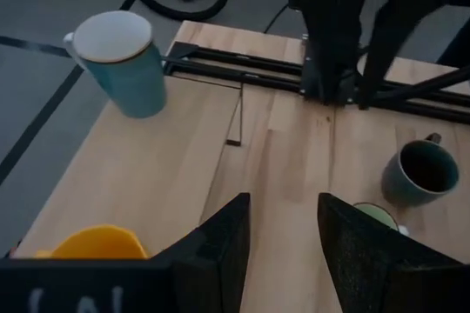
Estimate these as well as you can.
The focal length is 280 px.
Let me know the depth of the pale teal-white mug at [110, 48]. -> About 32.4 centimeters from the camera.
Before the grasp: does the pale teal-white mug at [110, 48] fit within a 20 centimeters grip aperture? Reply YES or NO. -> YES
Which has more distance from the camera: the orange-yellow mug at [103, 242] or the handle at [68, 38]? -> The handle is the more distant one.
